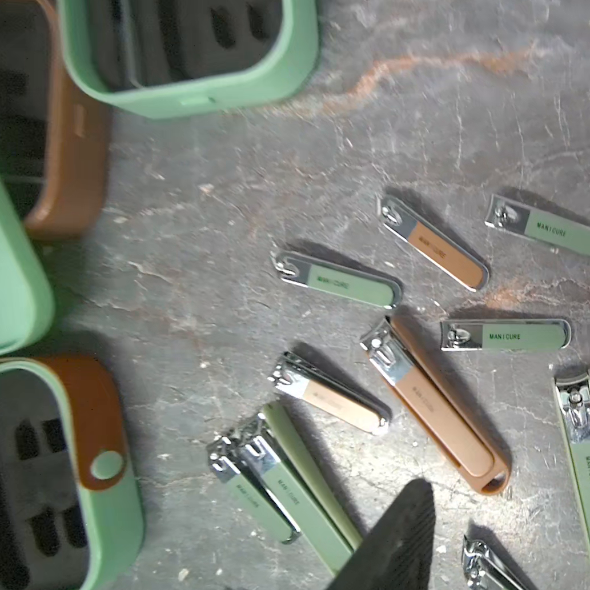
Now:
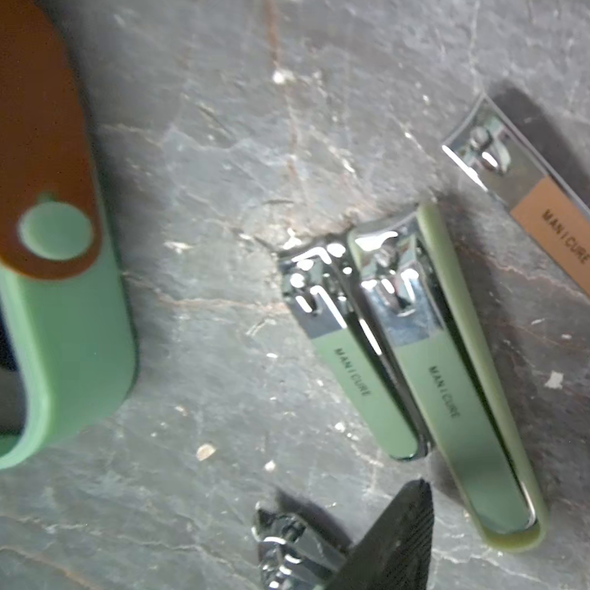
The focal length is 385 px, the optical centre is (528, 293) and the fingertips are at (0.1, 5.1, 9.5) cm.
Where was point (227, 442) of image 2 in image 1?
[195, 563]
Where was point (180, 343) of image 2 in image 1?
[167, 509]
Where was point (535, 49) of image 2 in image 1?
[305, 325]
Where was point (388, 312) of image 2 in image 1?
[253, 459]
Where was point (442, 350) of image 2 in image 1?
[282, 470]
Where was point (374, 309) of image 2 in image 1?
[248, 460]
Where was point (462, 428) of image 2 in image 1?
[302, 509]
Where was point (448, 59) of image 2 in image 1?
[272, 338]
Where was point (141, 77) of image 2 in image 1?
[145, 382]
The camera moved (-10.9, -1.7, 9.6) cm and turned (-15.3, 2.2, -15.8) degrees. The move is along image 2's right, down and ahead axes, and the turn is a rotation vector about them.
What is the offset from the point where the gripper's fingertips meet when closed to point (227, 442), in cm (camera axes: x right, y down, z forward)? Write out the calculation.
Same point in image 1: (195, 563)
Lens distortion: small, but non-square pixels can throw off triangulation
Depth by eye ≈ 10.8 cm
Right of the camera ≈ -8.4 cm
Down from the camera ≈ 3.9 cm
Offset = (right, down, depth) - fingertips = (-8.4, 3.9, 10.8) - (0.1, 5.1, 9.5) = (-8.5, -1.2, 1.3) cm
Between the fingers? no
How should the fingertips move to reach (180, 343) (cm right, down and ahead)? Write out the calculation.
Same point in image 1: (167, 509)
Lens distortion: small, but non-square pixels can throw off triangulation
Depth by eye ≈ 10.2 cm
Right of the camera = (x - centre x) * depth / focal length = (180 - 528) * 10.2 / 385 = -9.2 cm
Down from the camera = (y - centre y) * depth / focal length = (343 - 293) * 10.2 / 385 = 1.3 cm
Offset = (right, down, depth) - fingertips = (-9.2, 1.3, 10.2) - (0.1, 5.1, 9.5) = (-9.3, -3.8, 0.7) cm
Between the fingers? no
